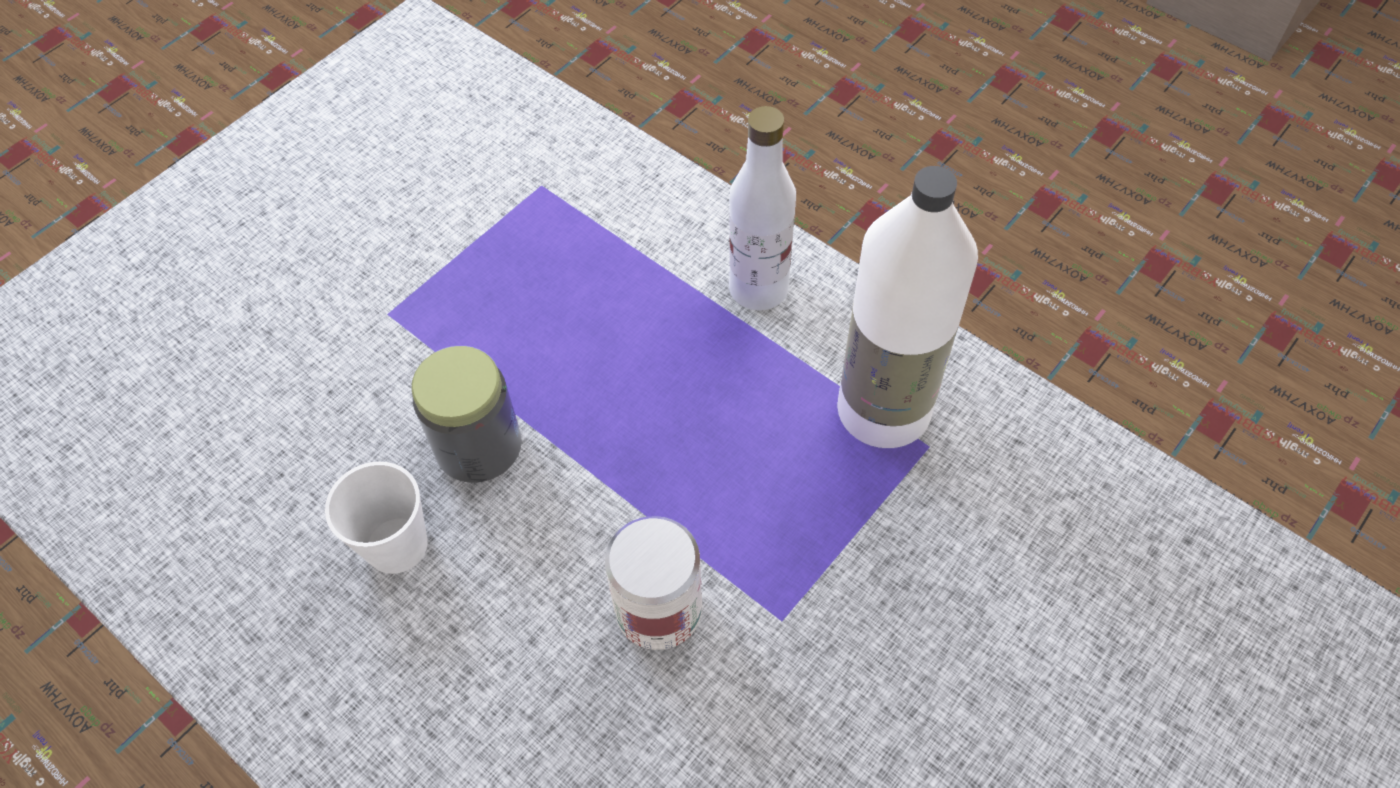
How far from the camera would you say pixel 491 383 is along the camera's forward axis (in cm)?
97.7

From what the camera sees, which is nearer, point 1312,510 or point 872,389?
point 872,389

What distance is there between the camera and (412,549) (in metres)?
0.984

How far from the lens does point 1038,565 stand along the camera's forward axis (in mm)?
1005

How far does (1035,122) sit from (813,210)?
507 mm

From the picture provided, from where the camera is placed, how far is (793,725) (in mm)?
936

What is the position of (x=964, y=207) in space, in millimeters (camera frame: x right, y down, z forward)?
(504, -356, 2217)

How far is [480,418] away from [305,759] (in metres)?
0.305

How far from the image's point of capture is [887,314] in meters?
0.901

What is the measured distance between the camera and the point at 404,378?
1.117m

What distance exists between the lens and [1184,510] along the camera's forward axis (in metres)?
1.030

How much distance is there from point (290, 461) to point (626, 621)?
14.47 inches

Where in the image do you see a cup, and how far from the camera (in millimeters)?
[379,515], 1023 millimeters

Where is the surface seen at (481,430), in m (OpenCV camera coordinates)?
(-0.184, 0.031, 0.982)

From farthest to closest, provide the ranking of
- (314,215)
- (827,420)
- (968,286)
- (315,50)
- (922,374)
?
(315,50) → (314,215) → (827,420) → (922,374) → (968,286)

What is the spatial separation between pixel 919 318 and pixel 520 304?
17.33 inches

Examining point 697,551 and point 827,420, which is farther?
point 827,420

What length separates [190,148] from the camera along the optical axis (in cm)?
233.4
